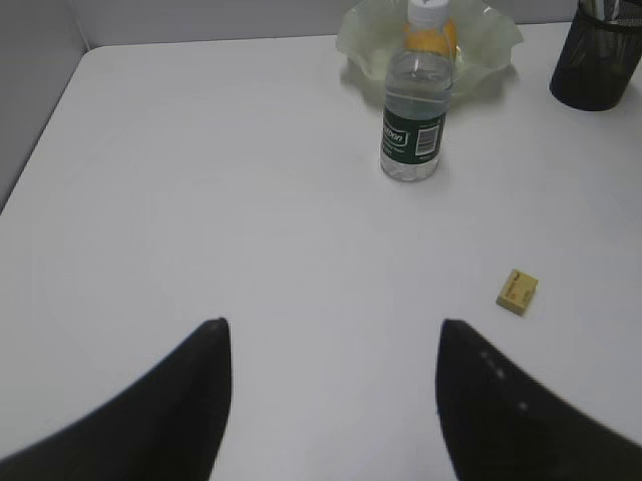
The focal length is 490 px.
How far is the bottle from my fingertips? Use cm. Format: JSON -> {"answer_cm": 34.8}
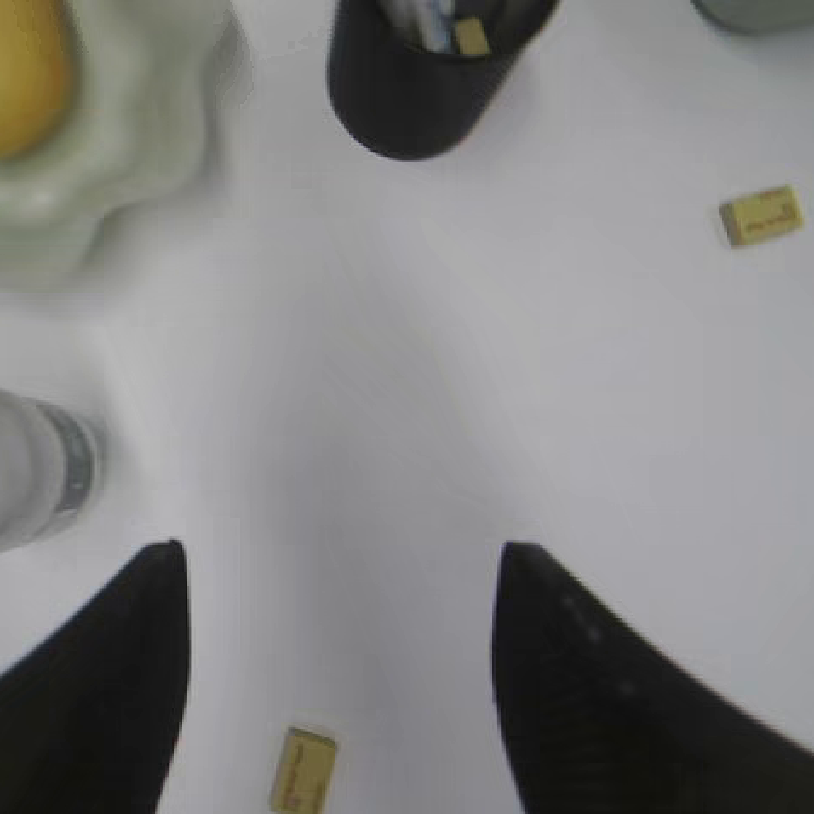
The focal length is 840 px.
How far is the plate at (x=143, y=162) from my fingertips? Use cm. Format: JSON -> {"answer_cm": 27.3}
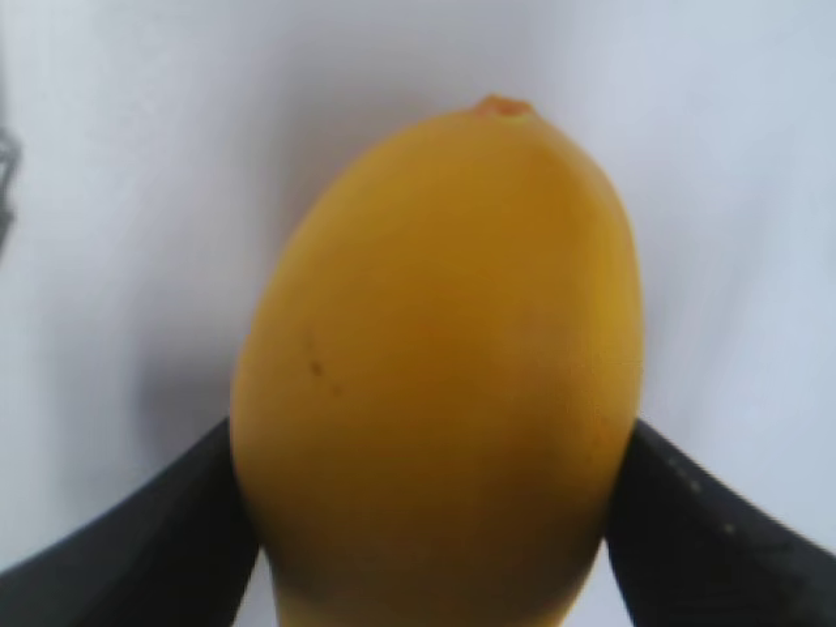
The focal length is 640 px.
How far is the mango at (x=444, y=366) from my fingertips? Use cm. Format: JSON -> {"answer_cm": 4.7}
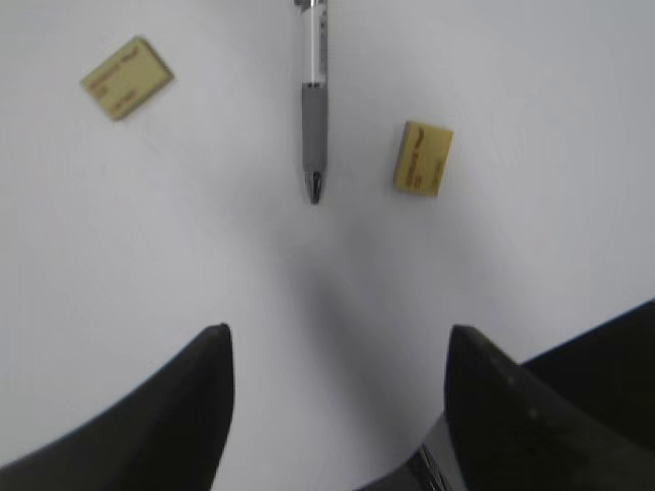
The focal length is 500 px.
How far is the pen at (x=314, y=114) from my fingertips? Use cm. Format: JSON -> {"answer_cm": 14.3}
